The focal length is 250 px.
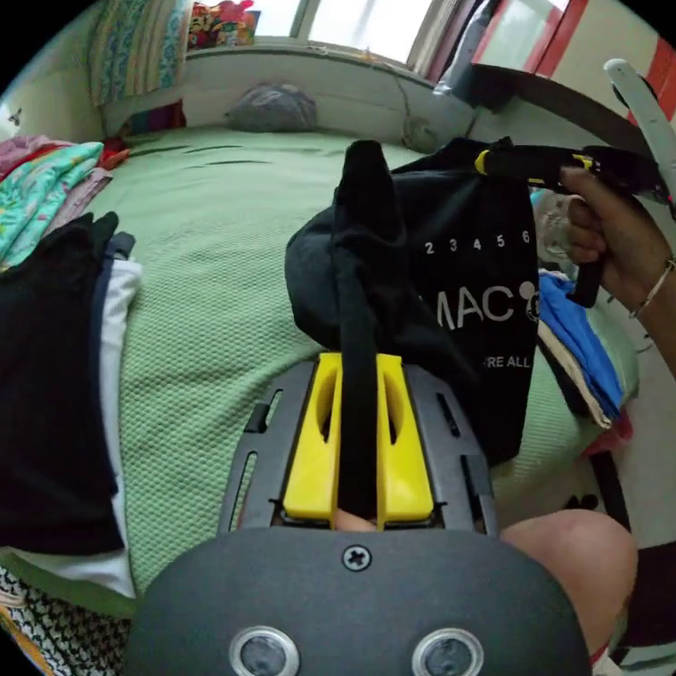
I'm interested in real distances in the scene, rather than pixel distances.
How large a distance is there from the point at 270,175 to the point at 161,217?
0.290 metres

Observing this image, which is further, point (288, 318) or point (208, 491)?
point (288, 318)

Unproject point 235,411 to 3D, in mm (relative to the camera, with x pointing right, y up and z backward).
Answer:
(-104, -71, -232)

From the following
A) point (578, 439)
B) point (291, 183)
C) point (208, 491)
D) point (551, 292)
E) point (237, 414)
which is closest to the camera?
point (208, 491)

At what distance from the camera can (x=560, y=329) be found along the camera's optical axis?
1.161ft

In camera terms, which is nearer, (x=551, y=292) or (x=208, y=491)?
(x=208, y=491)

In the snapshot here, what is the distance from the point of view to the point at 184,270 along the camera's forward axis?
0.310 metres

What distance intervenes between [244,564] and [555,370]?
0.513 m

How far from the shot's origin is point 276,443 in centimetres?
7.7

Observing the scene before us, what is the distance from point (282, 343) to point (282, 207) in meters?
0.316

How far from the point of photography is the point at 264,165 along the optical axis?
2.006ft

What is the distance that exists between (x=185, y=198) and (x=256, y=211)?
190 millimetres

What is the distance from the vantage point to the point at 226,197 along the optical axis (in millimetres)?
455

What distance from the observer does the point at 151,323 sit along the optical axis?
0.257 m

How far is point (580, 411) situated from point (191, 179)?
3.248ft

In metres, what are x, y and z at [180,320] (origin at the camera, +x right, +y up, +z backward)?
(-0.187, 0.025, -0.267)

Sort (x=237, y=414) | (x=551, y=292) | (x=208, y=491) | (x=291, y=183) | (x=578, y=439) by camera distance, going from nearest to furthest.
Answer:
(x=208, y=491) < (x=237, y=414) < (x=578, y=439) < (x=551, y=292) < (x=291, y=183)

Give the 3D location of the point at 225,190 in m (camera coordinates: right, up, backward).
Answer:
(-0.251, 0.328, -0.476)

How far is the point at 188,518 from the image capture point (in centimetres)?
16.8

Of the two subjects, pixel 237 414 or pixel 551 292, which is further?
pixel 551 292

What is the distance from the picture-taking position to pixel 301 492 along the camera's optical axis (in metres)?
0.063

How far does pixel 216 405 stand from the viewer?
23.1cm

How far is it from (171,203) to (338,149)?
712 millimetres
